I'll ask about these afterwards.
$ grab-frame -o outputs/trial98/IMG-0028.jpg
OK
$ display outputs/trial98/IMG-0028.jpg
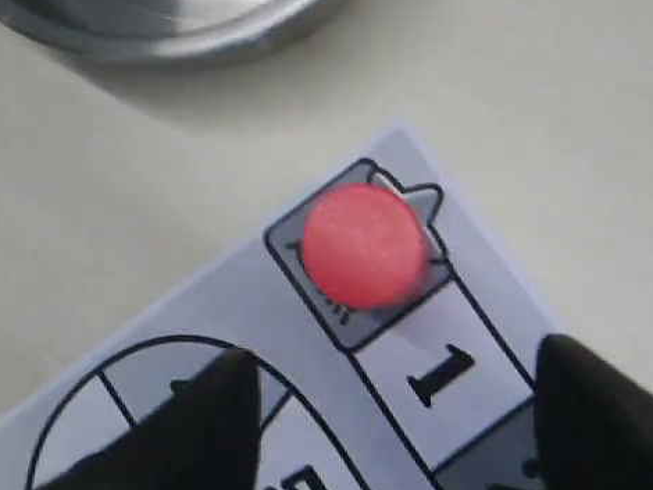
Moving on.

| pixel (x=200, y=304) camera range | 25.3 centimeters |
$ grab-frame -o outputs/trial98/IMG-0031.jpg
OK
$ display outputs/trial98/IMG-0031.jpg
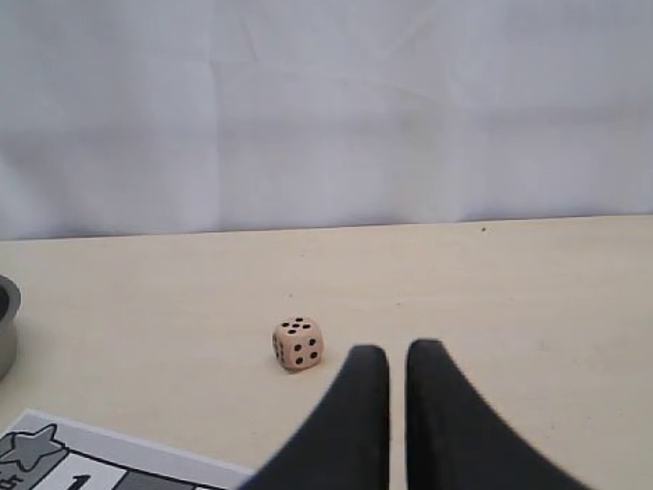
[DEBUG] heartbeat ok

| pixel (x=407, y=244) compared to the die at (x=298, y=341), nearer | the die at (x=298, y=341) |
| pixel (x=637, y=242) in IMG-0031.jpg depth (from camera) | 65.1 centimeters |
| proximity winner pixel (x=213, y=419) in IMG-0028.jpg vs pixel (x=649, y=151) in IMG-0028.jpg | pixel (x=213, y=419) in IMG-0028.jpg |
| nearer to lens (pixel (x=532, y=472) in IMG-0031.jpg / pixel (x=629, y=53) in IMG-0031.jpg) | pixel (x=532, y=472) in IMG-0031.jpg |
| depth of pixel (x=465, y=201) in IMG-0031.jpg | 71.8 centimeters |
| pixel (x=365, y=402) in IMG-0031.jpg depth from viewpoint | 9.4 centimeters |
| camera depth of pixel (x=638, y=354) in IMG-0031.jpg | 49.0 centimeters |
